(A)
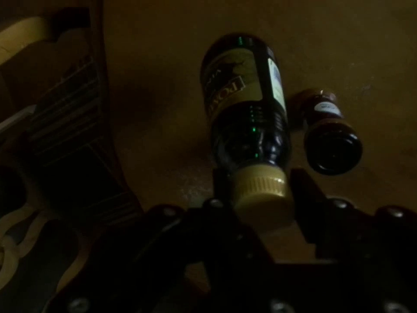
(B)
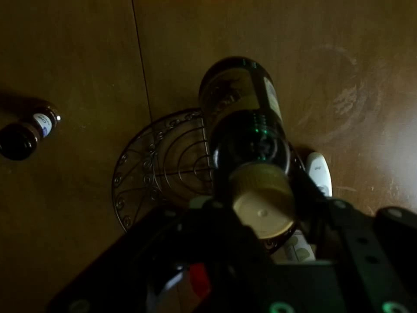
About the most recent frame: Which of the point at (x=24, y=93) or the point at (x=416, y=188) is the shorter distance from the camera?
The point at (x=24, y=93)
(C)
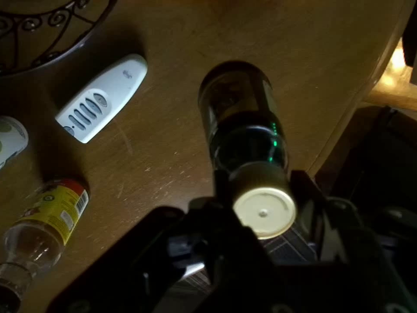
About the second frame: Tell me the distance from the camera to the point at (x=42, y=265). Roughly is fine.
697 mm
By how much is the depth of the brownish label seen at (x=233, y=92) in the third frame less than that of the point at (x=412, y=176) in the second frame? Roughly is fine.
388 mm
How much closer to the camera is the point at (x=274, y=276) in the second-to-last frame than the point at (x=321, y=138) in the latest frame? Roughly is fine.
351 mm
